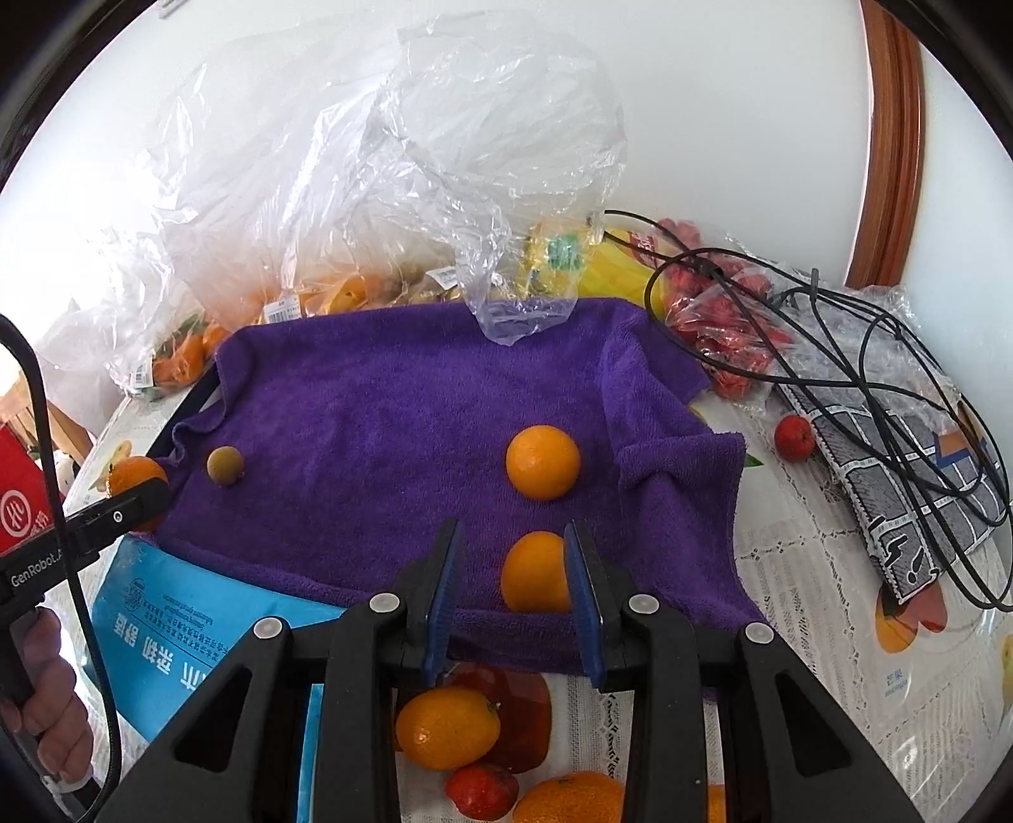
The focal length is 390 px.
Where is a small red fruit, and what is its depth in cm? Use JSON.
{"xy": [792, 435], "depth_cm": 18.2}
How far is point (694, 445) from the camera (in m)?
0.145
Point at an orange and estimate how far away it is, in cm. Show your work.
Pixel: (543, 458)
Endpoints: (543, 425), (543, 501)
Size in the image = 501 − 425 = 76 px
Physical size ≈ 3.4 cm
Depth = focal length × physical size ÷ size in the image = 390 × 3.4 ÷ 76 = 17.4 cm
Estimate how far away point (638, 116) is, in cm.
26.7
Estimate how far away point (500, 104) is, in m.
0.160
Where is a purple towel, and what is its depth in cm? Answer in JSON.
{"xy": [374, 427], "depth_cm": 23.0}
